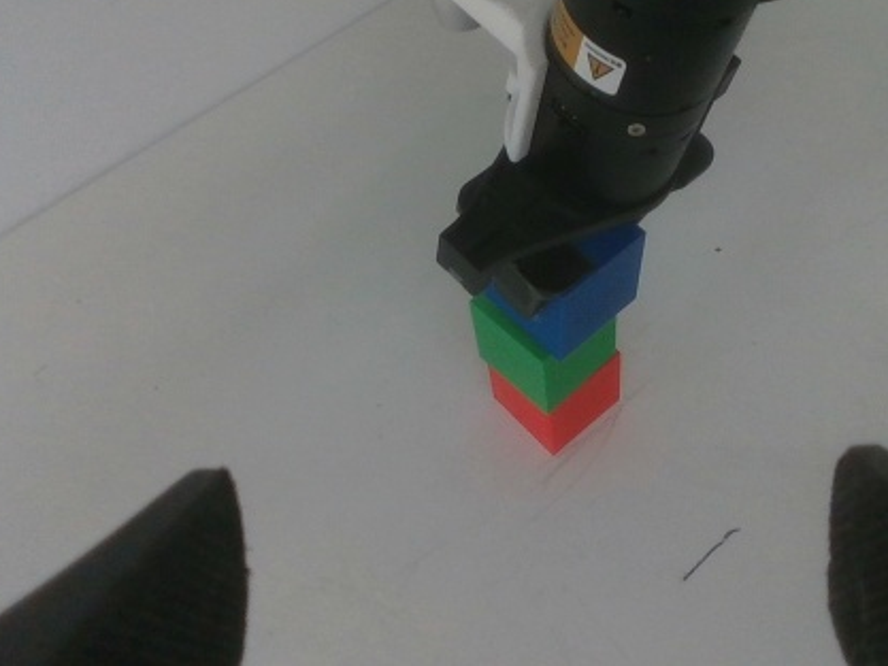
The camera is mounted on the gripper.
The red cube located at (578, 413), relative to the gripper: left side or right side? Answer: From the hand's current position, the red cube located at (578, 413) is to the right.
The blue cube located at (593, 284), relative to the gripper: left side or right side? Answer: From the hand's current position, the blue cube located at (593, 284) is to the right.
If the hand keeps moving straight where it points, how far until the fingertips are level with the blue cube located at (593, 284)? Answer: Along the gripper's pointing direction, the blue cube located at (593, 284) lies ahead of the fingertips by 10.9 inches.
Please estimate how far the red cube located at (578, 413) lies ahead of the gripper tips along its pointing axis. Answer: The along-axis distance from the fingertips to the red cube located at (578, 413) works out to 13.8 inches.
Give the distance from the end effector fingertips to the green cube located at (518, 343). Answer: The straight-line distance between the gripper tips and the green cube located at (518, 343) is 12.8 inches.
